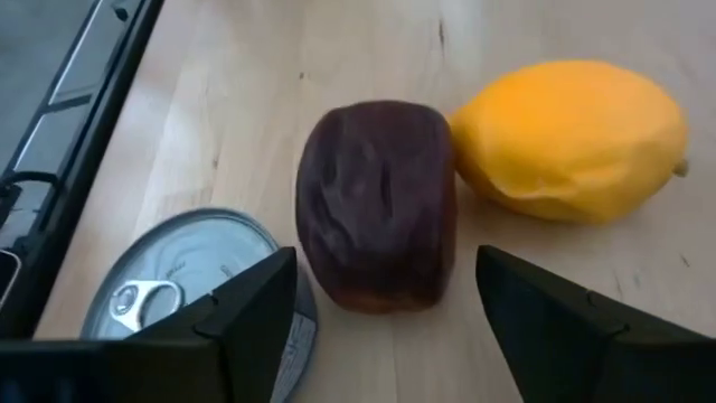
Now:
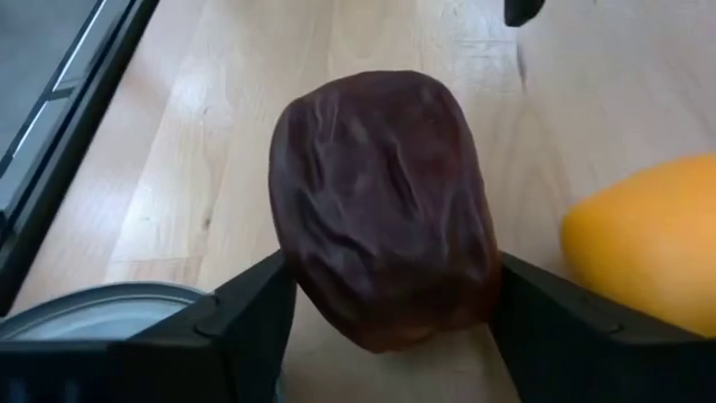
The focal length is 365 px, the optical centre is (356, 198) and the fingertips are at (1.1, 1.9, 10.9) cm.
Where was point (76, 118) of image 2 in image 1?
[99, 113]
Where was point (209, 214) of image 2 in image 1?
[216, 158]
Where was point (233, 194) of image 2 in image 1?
[233, 144]
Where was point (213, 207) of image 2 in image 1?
[219, 154]
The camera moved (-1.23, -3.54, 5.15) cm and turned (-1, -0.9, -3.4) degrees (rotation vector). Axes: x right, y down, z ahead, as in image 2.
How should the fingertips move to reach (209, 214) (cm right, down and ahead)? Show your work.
In image 1: (216, 158)
Lens distortion: small
Without the rotation = (216, 158) rotated by (1, 0.9, 3.4) degrees = (225, 144)
Disparity in y = 144 − 214 = -70 px
Pixels from centre = 144 − 198 = -54 px
Depth = (focal length × move down − pixels from centre × move ahead) ÷ disparity = (365 × (-3.54) − (-54) × 5.15) ÷ (-70) = (-1292.1 − (-278.1)) ÷ (-70) = -1014 ÷ (-70) = 14.5 cm
Right of the camera = (x − centre x) × depth ÷ focal length = (209 − 356) × 14.5 ÷ 365 = -5.8 cm
Down from the camera = (y − centre y) × depth ÷ focal length = (214 − 198) × 14.5 ÷ 365 = 0.6 cm
From the fingertips = (right, down, depth) − fingertips = (-5.8, 0.6, 14.5) − (1.1, 1.9, 10.9) = (-6.9, -1.3, 3.6) cm
Between the fingers? no
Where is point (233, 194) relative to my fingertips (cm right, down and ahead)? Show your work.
In image 1: (233, 144)
Lens distortion: small
Without the rotation = (233, 144) rotated by (1, 0.9, 3.4) degrees = (243, 131)
Disparity in y = 131 − 194 = -63 px
Pixels from centre = 131 − 198 = -67 px
Depth = (focal length × move down − pixels from centre × move ahead) ÷ disparity = (365 × (-3.54) − (-67) × 5.15) ÷ (-63) = (-1292.1 − (-345.05)) ÷ (-63) = -947.05 ÷ (-63) = 15.0 cm
Right of the camera = (x − centre x) × depth ÷ focal length = (233 − 356) × 15.0 ÷ 365 = -5.1 cm
Down from the camera = (y − centre y) × depth ÷ focal length = (194 − 198) × 15.0 ÷ 365 = -0.2 cm
From the fingertips = (right, down, depth) − fingertips = (-5.1, -0.2, 15.0) − (1.1, 1.9, 10.9) = (-6.2, -2.1, 4.1) cm
Between the fingers? no
